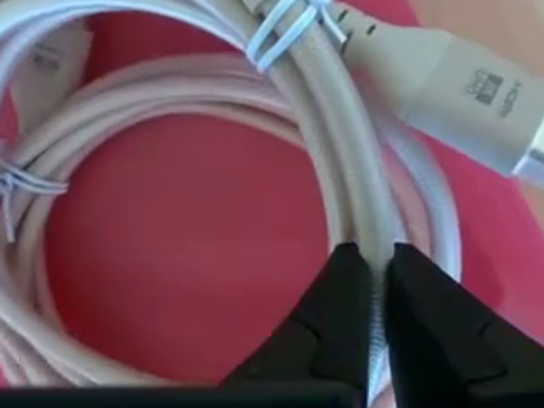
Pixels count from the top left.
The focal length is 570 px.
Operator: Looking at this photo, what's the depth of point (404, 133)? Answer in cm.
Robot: Roughly 11 centimeters.
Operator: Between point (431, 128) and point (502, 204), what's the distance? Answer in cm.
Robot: 9 centimeters
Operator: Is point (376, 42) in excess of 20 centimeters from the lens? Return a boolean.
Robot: false
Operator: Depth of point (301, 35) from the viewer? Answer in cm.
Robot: About 10 centimeters.
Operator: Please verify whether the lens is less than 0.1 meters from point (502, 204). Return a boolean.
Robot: false
